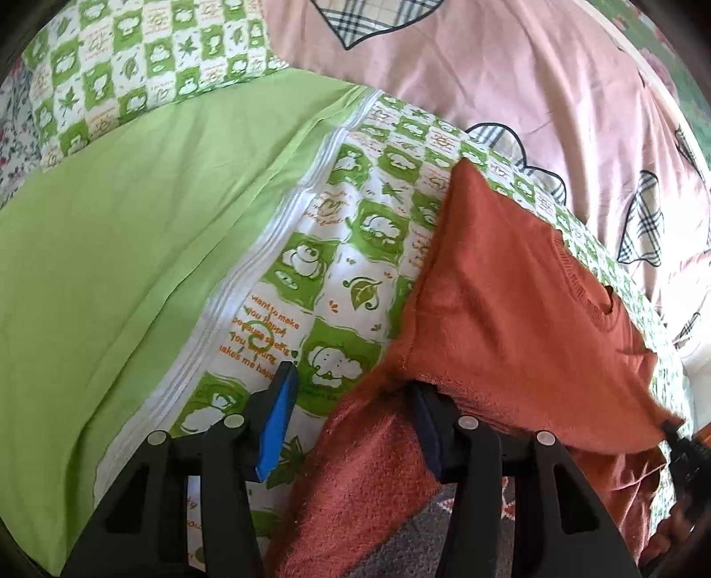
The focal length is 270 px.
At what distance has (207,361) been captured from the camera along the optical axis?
0.113m

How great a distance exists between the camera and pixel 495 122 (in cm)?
28.0

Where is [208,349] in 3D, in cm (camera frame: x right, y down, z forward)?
(-6.7, 2.4, 11.6)

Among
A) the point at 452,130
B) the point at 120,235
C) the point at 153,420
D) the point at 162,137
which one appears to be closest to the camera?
the point at 153,420

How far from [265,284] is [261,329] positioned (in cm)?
2.7

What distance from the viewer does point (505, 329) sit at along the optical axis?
0.142 meters

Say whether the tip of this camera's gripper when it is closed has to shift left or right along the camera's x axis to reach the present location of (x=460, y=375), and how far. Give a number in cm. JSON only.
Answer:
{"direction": "right", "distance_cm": 4.7}

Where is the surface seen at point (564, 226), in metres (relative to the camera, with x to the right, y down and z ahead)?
(0.298, -0.100, 0.288)

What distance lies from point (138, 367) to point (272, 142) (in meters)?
0.201

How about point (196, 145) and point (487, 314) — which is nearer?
point (487, 314)

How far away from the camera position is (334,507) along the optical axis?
3.28 inches

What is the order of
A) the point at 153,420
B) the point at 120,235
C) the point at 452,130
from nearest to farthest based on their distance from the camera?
1. the point at 153,420
2. the point at 120,235
3. the point at 452,130

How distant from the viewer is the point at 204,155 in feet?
0.590

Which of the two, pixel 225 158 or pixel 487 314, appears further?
pixel 225 158

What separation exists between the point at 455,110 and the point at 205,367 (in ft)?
1.315

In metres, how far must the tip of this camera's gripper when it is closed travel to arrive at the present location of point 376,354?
0.020

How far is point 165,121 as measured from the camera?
0.619 feet

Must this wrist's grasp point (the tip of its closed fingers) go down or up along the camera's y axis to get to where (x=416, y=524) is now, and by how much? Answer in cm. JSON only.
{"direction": "down", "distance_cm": 6.3}

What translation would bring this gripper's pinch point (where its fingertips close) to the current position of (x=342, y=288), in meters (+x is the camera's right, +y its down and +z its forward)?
(-0.004, -0.041, 0.027)

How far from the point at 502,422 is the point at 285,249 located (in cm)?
15.1

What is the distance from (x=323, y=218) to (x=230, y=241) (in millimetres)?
63

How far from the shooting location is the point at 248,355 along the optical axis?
0.399ft

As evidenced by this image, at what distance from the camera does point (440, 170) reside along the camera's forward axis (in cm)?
25.0

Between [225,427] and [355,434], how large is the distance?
0.170 ft

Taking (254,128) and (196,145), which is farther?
(254,128)

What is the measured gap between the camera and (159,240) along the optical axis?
13.3cm

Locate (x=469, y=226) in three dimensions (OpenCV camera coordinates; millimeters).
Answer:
(82, -50, 173)
